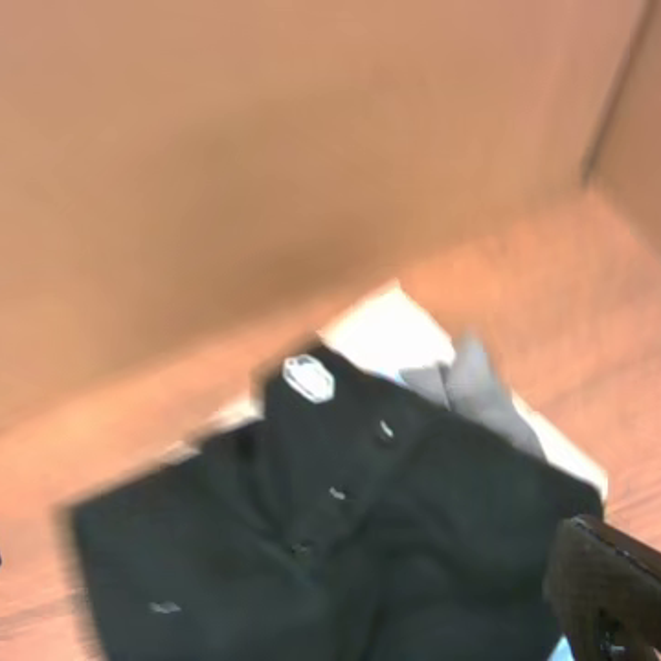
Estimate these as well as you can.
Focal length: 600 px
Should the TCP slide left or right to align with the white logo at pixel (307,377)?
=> right
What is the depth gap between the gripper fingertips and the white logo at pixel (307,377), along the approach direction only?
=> 27 cm
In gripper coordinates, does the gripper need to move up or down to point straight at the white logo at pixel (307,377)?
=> down
